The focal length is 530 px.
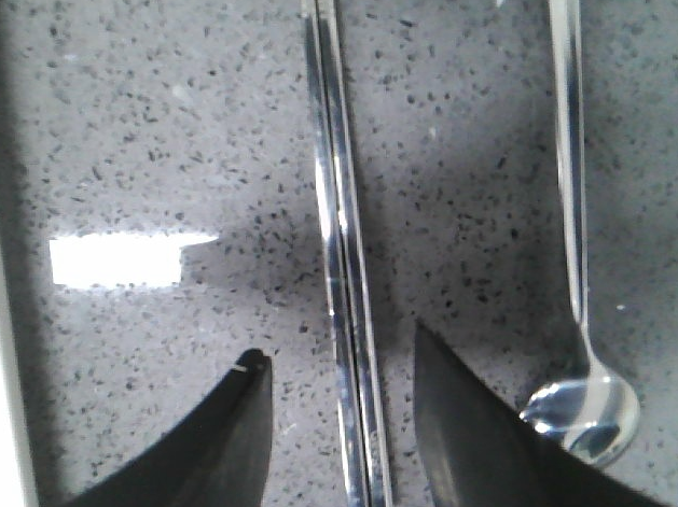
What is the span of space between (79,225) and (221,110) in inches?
2.05

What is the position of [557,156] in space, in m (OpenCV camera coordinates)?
(0.061, -0.027, 0.148)

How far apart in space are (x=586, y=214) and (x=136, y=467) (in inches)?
5.19

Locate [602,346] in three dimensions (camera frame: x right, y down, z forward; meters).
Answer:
(0.079, 0.028, 0.161)

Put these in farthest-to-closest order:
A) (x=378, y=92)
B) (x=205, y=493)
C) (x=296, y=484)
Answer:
(x=296, y=484)
(x=378, y=92)
(x=205, y=493)

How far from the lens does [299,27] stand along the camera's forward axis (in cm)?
13.9

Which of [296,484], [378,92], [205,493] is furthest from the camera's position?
[296,484]

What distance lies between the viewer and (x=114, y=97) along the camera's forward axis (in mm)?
143

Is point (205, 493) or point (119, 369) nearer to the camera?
point (205, 493)

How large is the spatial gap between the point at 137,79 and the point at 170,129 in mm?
15

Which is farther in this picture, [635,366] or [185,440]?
[635,366]

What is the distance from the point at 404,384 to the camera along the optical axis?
163 mm

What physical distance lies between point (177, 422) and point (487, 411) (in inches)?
4.38

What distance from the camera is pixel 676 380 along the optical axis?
0.16 meters

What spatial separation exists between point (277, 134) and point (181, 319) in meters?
0.06

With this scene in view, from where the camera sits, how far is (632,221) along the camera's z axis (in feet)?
0.50

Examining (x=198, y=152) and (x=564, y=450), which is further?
(x=198, y=152)

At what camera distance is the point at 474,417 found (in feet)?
0.28

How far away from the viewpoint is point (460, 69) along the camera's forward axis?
0.467ft

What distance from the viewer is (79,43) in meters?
0.14

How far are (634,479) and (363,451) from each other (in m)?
0.09

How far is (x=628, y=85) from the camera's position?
5.67 inches

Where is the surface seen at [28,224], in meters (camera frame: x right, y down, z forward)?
(-0.087, -0.008, 0.150)
